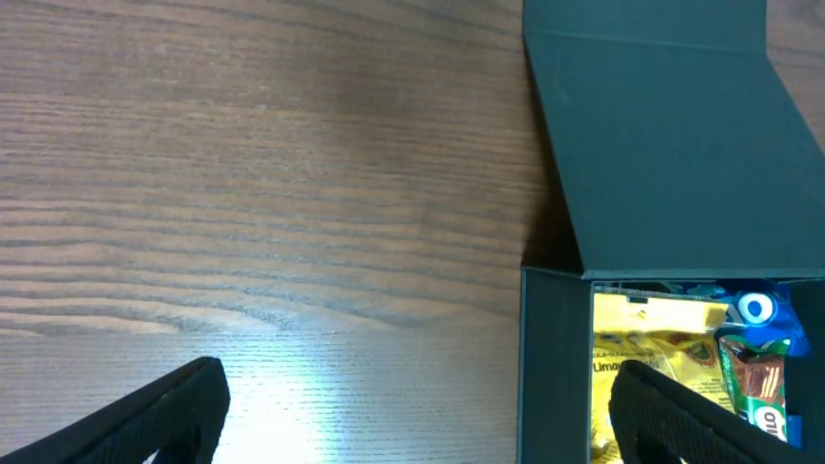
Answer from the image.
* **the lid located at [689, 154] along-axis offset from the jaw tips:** 18.6 cm
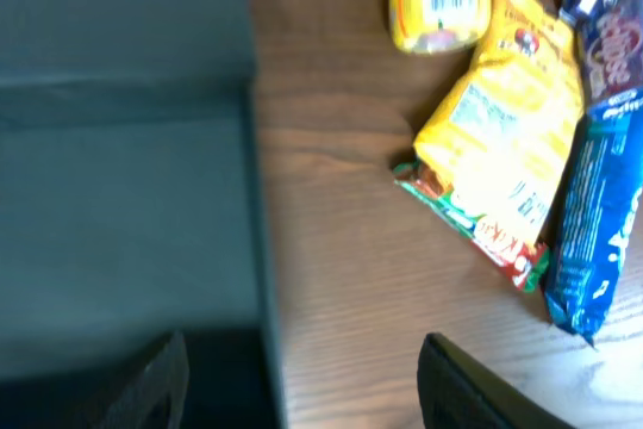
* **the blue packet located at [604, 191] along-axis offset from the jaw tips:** 16.6 cm
